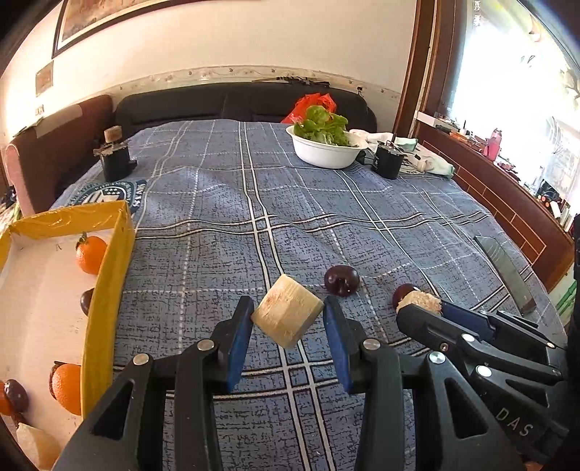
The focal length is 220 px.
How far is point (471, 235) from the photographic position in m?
0.283

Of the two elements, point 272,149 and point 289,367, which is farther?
point 272,149

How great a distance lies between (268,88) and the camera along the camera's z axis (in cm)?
118.0

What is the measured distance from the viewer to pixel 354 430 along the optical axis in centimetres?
10.0

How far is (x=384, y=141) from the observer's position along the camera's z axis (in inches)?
18.46

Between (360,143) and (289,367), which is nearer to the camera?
(289,367)

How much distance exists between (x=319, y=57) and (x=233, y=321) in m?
1.789

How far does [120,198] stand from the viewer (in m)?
0.249

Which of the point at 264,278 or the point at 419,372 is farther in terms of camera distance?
the point at 264,278

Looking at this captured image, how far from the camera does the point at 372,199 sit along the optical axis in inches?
12.27

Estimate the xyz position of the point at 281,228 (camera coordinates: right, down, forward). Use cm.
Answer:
(-0.7, -1.6, 22.9)

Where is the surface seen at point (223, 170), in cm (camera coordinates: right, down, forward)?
(-10.3, -11.6, 32.7)

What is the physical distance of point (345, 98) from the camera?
124.7 centimetres

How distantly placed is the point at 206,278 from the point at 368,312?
0.140 m

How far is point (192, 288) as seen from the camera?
169mm

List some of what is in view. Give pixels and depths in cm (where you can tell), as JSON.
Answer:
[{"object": "bright window", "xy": [507, 91]}, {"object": "dark sofa", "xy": [232, 105], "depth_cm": 116.5}]

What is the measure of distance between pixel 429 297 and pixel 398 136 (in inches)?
67.69

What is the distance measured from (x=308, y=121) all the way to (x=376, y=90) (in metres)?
1.619
